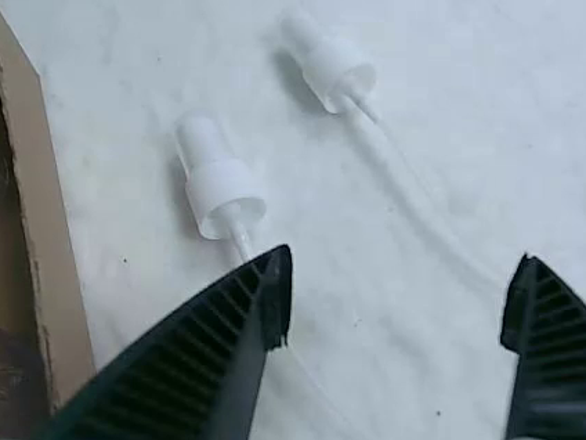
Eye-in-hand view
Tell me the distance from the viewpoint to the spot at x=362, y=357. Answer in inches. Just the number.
7.9
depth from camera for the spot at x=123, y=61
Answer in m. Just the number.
0.268
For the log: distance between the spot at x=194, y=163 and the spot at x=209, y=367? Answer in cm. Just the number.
12.5
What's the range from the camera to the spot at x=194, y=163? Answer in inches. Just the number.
8.6
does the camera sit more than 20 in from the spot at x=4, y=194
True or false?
false
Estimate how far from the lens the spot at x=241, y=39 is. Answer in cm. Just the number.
27.3
